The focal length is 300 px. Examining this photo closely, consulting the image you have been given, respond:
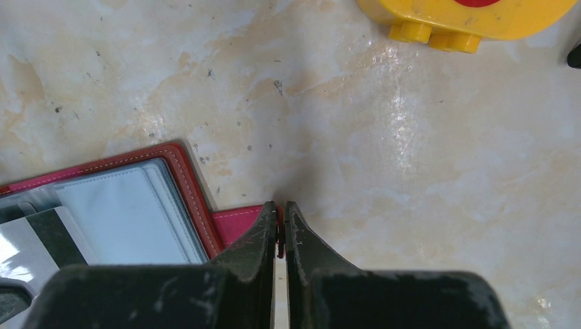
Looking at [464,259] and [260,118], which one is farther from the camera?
[464,259]

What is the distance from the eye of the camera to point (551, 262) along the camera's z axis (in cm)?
15.3

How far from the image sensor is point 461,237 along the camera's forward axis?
15.1 cm

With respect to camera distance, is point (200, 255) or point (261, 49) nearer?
point (261, 49)

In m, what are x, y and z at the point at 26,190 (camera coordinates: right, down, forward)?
(-0.141, 0.013, 0.156)

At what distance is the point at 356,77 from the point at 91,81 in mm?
120

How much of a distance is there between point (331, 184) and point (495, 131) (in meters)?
0.076

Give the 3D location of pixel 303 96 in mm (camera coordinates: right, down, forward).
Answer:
(5, -31, 131)

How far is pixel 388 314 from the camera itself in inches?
1.20

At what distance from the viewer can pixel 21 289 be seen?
0.157 metres

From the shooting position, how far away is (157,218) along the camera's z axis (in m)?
0.149

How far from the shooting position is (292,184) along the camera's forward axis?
0.147 meters

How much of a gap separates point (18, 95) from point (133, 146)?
59 mm

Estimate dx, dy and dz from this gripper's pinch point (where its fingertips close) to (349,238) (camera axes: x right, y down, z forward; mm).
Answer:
(35, 17, 8)

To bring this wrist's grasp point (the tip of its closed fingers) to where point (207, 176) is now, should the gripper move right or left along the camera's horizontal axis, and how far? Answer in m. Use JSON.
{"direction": "left", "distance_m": 0.038}

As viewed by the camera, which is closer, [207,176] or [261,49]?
[261,49]

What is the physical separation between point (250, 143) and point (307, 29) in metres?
0.056

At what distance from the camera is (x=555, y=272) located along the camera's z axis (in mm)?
155

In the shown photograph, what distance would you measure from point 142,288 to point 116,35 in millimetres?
132

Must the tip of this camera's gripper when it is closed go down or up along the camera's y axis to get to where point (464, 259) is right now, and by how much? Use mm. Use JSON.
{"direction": "down", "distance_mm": 29}

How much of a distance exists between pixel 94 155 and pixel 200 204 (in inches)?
2.34

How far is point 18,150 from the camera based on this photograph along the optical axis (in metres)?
0.152

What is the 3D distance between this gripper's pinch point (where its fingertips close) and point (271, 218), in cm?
3.3

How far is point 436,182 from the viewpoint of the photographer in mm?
141

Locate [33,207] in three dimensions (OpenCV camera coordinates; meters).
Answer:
(-0.138, 0.022, 0.157)
